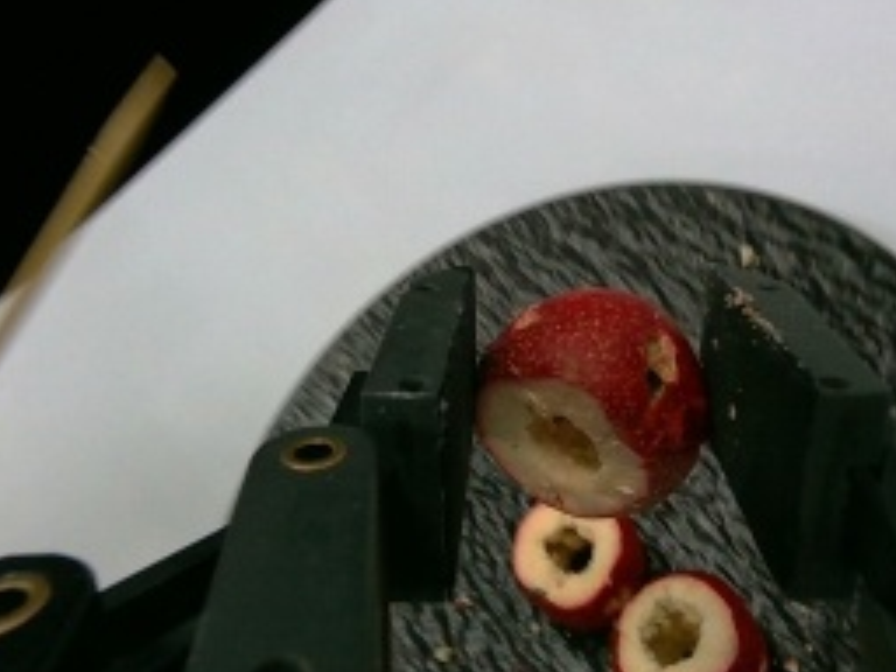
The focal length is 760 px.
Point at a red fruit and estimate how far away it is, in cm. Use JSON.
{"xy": [593, 383], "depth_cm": 8.8}
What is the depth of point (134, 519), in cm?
28.5
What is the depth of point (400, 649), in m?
0.193
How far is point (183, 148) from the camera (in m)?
0.487
